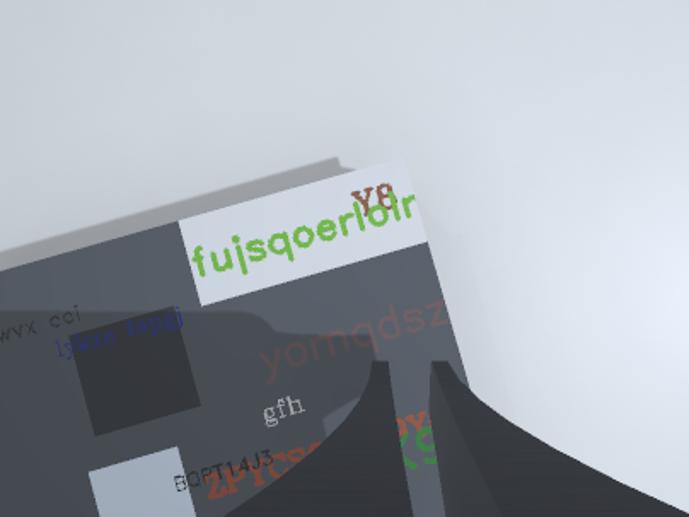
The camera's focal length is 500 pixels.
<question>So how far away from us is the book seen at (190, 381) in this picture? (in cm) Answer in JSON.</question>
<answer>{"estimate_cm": 13.3}</answer>
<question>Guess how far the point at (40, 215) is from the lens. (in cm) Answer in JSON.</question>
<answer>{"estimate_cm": 15.6}</answer>
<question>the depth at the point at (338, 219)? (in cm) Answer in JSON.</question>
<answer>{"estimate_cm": 12.9}</answer>
